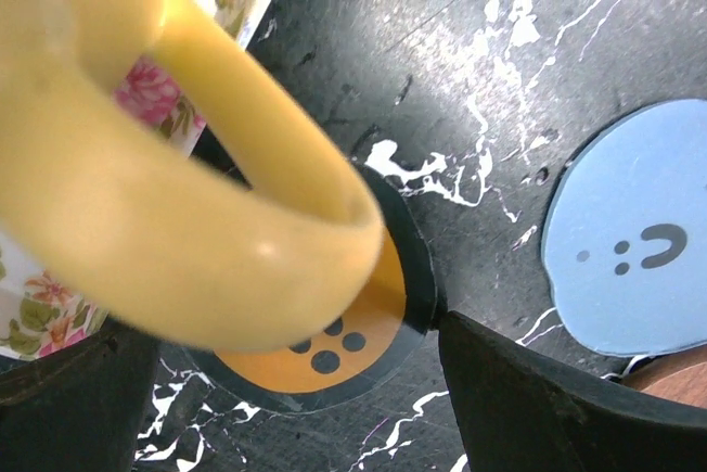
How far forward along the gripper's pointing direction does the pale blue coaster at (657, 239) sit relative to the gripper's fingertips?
1.2 centimeters.
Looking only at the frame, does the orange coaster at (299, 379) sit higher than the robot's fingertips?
No.
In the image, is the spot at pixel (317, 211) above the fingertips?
Yes.
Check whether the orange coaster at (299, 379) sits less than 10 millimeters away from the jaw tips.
No.
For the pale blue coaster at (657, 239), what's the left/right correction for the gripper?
10.6 centimeters right.
